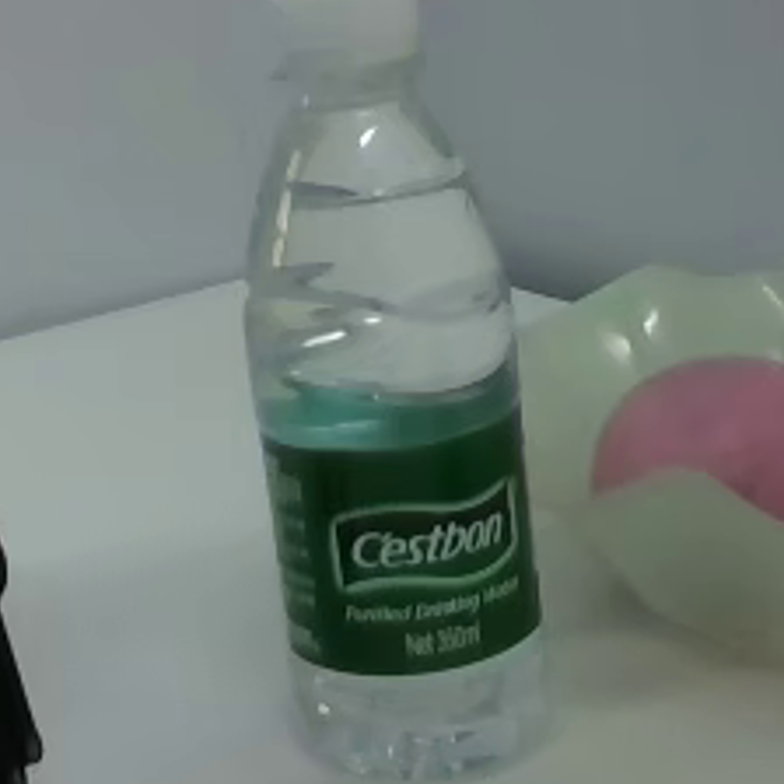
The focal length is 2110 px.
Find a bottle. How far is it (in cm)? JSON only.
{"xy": [393, 428], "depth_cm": 44.8}
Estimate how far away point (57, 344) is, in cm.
89.5
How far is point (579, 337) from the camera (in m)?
0.64
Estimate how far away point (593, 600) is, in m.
0.57
